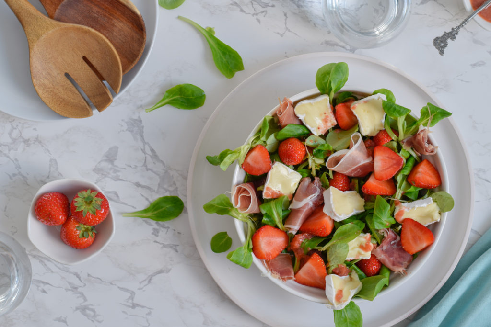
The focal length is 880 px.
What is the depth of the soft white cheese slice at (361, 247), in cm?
77.6
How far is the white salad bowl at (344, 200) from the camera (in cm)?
77.4
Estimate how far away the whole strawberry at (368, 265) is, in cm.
78.5
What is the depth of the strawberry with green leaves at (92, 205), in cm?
81.3
